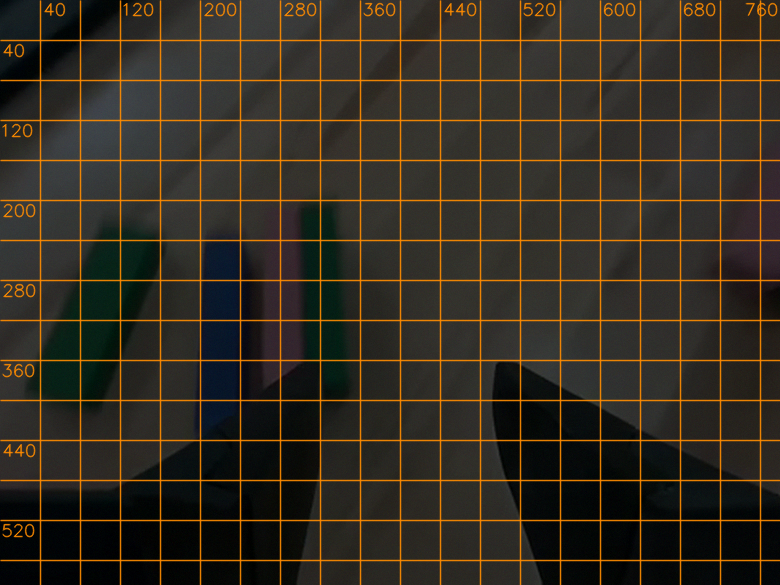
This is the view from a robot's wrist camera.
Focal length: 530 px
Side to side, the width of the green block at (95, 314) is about 2.6 centimeters.
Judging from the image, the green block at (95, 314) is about 7.2 centimeters long.
